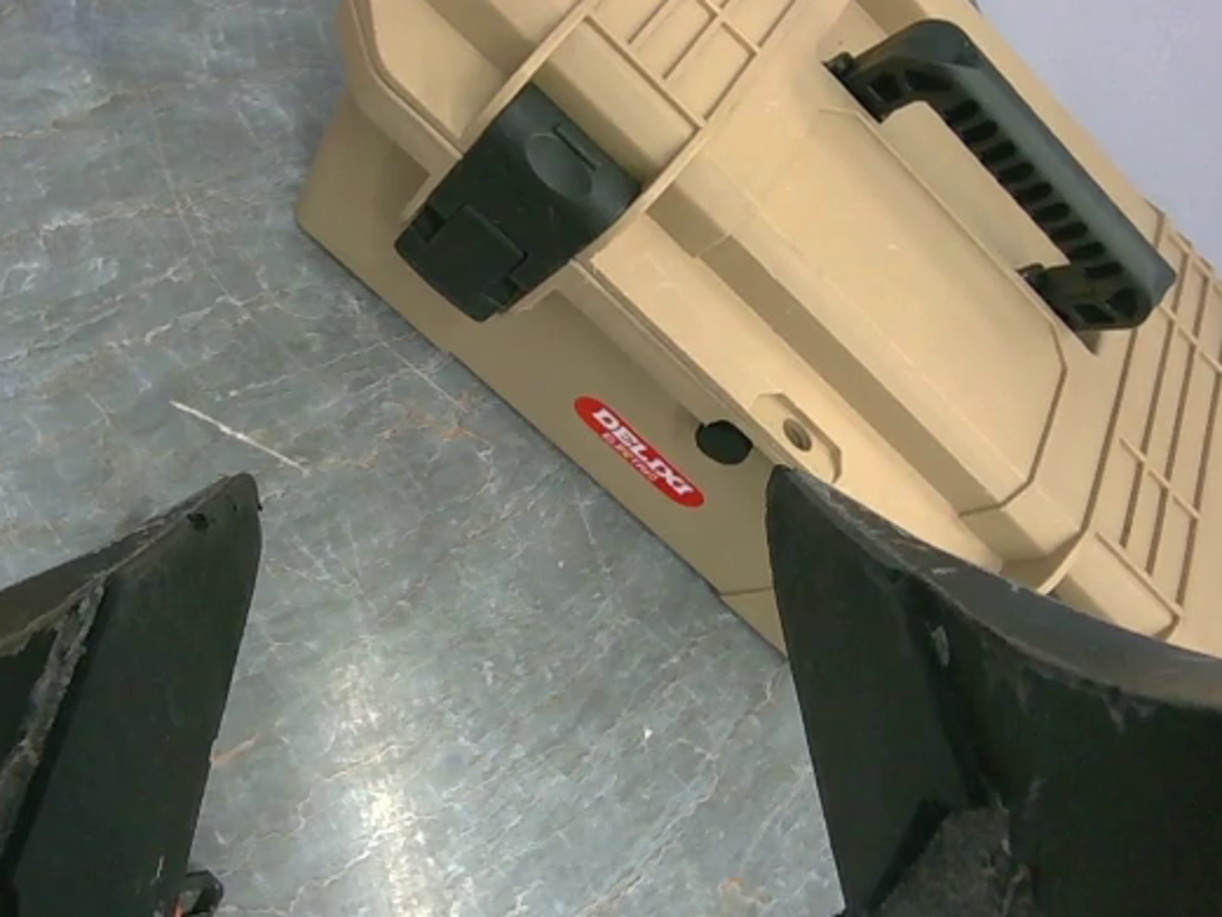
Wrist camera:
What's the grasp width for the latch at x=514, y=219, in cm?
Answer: 5.0 centimetres
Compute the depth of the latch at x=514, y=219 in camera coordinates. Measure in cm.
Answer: 31.4 centimetres
